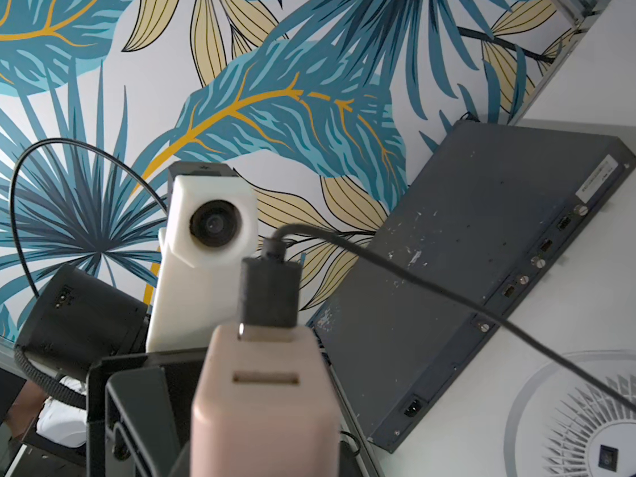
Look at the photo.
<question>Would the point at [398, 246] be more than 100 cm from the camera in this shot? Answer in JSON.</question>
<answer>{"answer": false}</answer>
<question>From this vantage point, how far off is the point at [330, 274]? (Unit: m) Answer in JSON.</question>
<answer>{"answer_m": 0.761}</answer>
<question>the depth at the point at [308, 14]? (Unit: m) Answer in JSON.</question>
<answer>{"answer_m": 0.609}</answer>
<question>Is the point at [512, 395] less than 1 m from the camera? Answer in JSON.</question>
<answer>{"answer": true}</answer>
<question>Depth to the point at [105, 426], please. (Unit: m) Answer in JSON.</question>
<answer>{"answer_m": 0.152}</answer>
